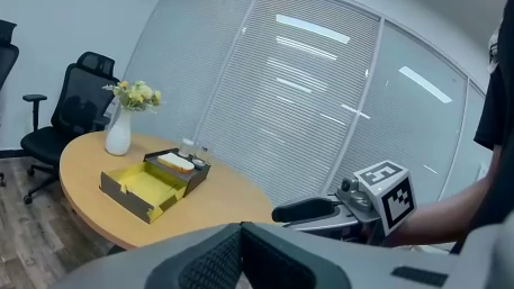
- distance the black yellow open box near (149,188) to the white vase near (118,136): 271 mm
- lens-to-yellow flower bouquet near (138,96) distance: 630 mm
